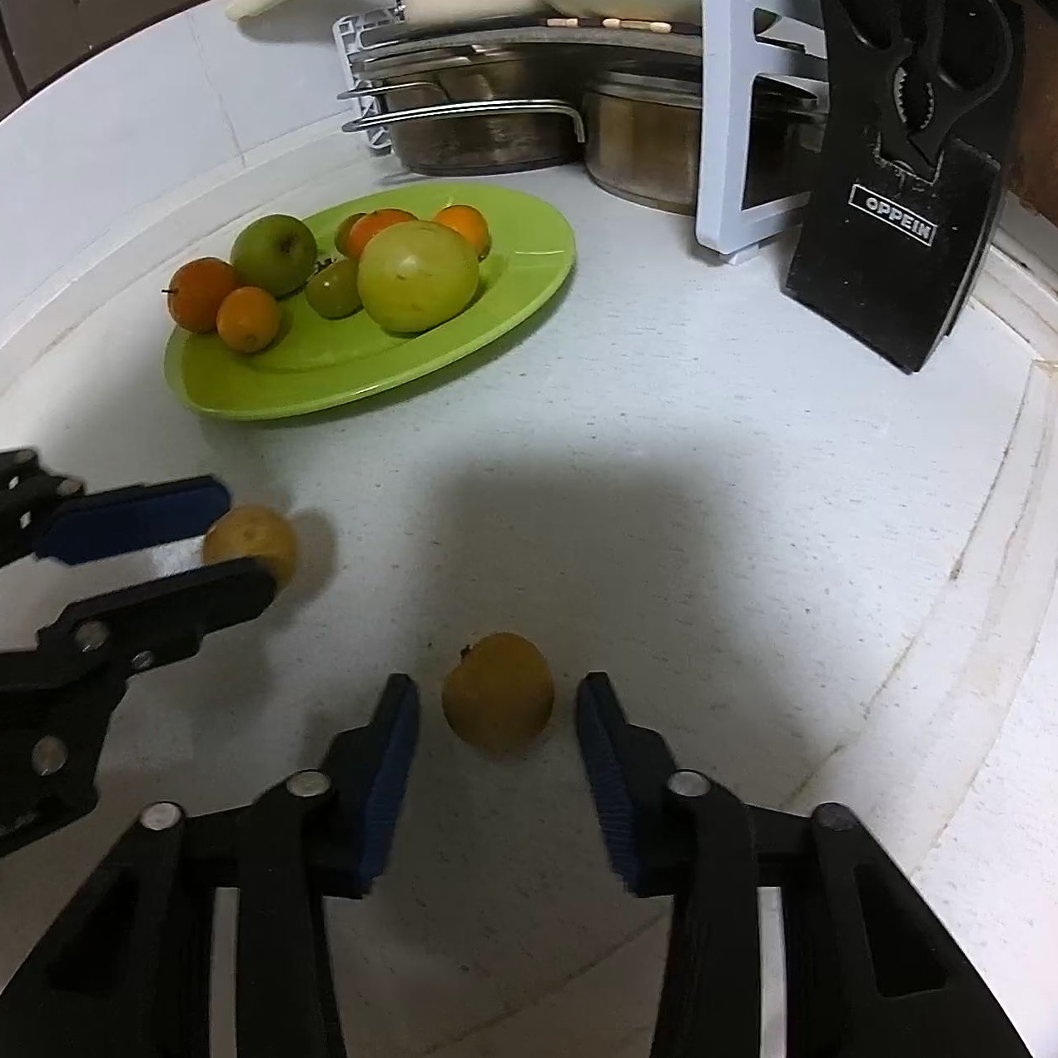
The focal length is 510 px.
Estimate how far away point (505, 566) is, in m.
0.15
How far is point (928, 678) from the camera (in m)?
0.11
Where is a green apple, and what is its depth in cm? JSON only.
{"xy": [274, 255], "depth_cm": 22.1}
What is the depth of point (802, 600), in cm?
13.3
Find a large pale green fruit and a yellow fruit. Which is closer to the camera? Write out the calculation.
Large pale green fruit: pixel (417, 270), depth ≈ 17.3 cm
Yellow fruit: pixel (500, 687), depth ≈ 11.1 cm
Comparison: 11.1 < 17.3
Closer to the camera: yellow fruit
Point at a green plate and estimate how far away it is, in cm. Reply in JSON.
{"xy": [325, 365], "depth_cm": 20.4}
